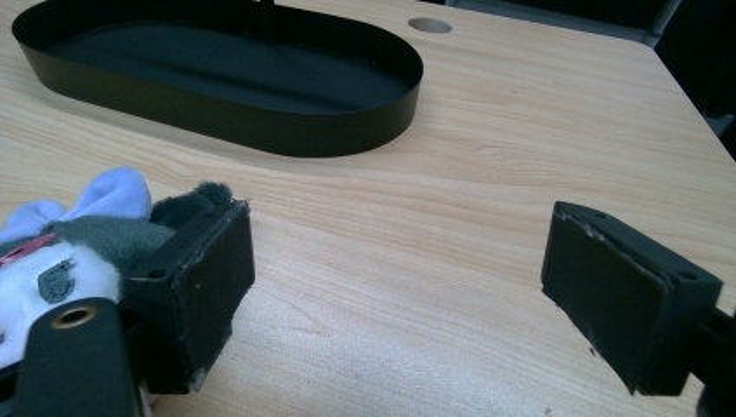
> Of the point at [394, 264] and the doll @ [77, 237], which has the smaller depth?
doll @ [77, 237]
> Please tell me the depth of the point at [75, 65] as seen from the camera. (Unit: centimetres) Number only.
22.9
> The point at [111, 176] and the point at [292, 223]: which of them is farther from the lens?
point at [292, 223]
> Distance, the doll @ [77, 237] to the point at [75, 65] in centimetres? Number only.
18.4
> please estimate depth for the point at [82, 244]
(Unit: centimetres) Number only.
10.5
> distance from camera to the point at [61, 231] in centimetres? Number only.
10.7
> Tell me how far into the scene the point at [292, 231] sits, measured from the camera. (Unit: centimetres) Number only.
18.4
